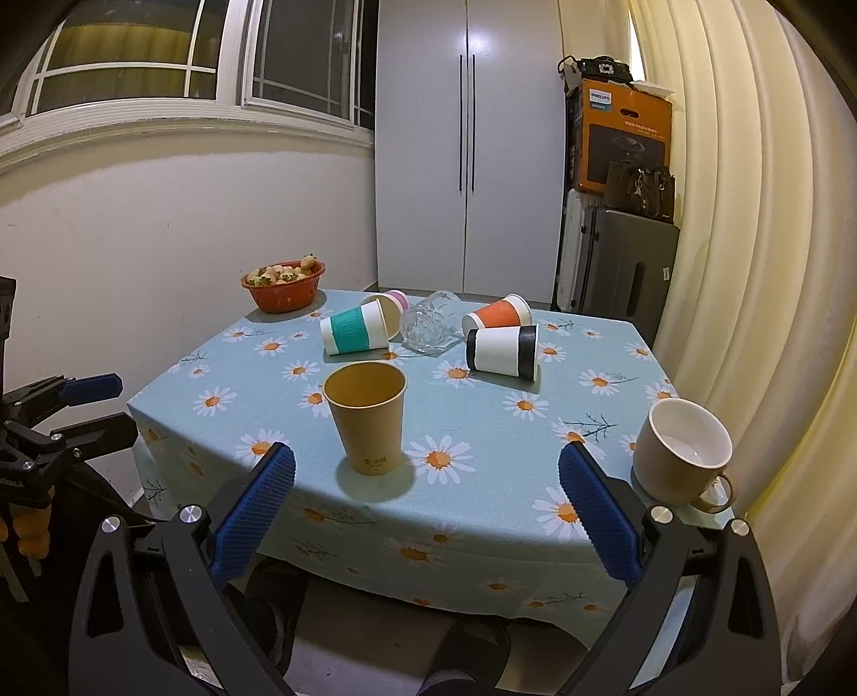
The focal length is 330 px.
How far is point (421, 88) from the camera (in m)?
1.298
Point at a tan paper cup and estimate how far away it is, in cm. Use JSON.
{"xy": [367, 423], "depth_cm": 24.8}
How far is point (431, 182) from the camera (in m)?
1.552
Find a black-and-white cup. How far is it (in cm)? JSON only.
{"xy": [502, 351], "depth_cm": 40.0}
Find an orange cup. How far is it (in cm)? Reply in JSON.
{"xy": [497, 315], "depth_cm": 47.5}
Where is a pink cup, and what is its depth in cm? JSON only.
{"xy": [395, 300], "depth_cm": 49.5}
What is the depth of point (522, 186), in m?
1.449
